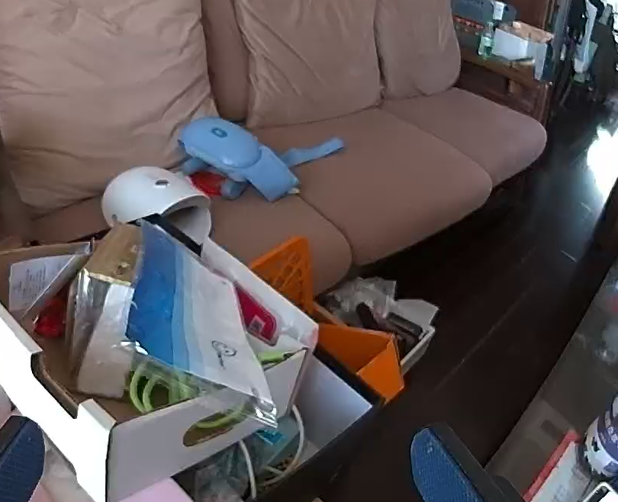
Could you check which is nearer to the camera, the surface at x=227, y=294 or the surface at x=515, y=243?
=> the surface at x=227, y=294
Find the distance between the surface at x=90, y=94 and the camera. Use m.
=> about 0.87 m
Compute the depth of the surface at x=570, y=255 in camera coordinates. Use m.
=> about 1.76 m
